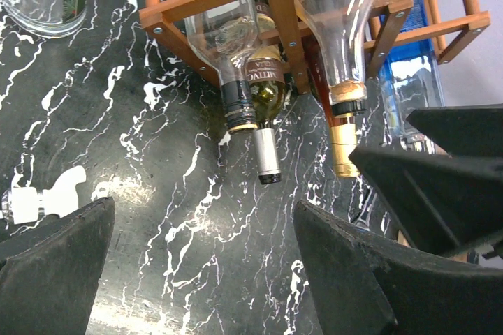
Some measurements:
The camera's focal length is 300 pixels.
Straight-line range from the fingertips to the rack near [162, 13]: 18.3 cm.
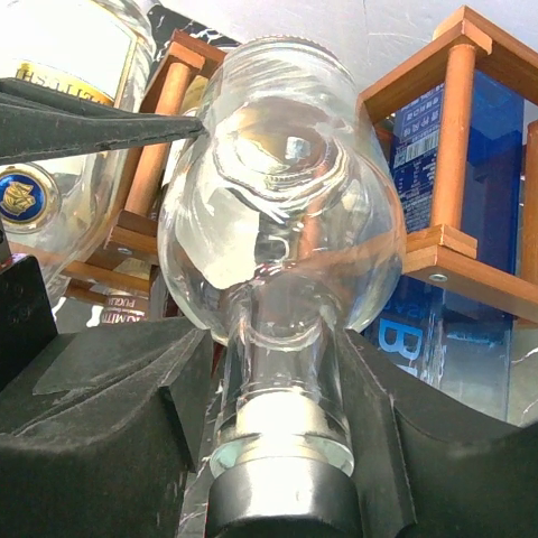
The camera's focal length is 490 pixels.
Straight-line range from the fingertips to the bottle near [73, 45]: 21.5 cm.
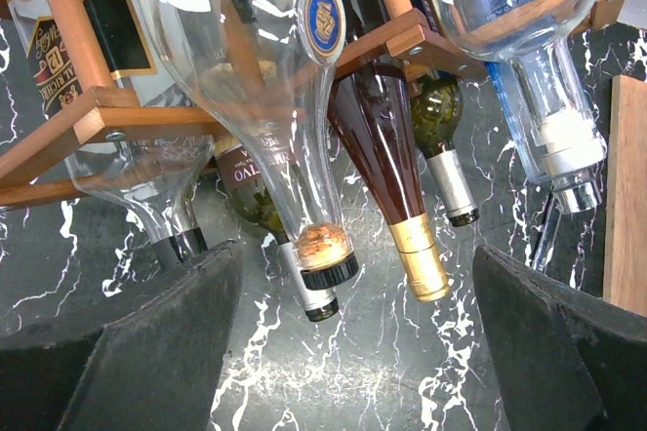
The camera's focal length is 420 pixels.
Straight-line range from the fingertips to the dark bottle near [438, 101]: 25.5 cm.
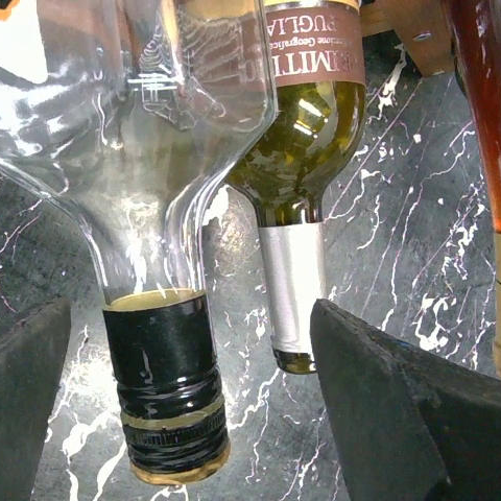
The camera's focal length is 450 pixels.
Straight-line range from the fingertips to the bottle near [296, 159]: 7.9 cm.
